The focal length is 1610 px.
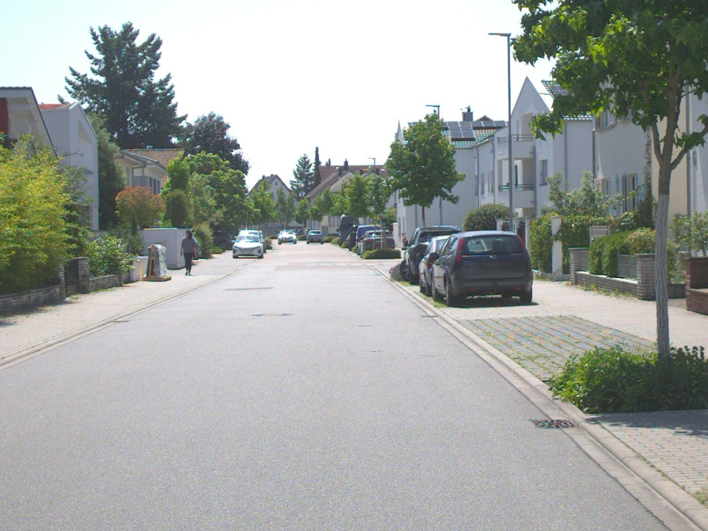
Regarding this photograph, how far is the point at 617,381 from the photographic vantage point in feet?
44.3

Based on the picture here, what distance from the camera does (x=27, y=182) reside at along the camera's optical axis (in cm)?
3295

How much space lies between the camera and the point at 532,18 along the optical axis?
14.1 meters

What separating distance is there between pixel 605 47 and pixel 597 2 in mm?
1371

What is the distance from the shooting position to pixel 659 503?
8.82 metres

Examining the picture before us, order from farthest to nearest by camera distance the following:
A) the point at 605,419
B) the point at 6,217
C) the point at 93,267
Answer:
the point at 93,267 → the point at 6,217 → the point at 605,419

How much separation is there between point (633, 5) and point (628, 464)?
185 inches

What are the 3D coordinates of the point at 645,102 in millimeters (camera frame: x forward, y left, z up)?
(15359, -2792, 1554)

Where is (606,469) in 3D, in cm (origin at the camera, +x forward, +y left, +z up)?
(1014, -160, -128)

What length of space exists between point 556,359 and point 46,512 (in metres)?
9.92

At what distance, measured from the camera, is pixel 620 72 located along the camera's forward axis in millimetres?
14272

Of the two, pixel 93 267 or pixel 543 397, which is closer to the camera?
pixel 543 397

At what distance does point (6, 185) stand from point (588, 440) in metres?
20.0

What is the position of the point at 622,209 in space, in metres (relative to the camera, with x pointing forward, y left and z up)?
(47.36, -7.94, 1.65)

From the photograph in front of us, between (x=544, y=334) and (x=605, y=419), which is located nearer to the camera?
(x=605, y=419)

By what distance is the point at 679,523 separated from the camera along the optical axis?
8260 mm

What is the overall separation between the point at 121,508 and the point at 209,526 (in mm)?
797

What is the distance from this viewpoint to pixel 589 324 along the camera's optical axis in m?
23.6

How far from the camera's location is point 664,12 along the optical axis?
12.8m

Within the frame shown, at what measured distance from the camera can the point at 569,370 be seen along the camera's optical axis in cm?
1657

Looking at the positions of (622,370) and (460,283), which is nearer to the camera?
(622,370)

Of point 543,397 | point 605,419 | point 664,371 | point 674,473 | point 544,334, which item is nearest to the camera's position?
point 674,473

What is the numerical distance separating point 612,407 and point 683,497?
4.36 meters
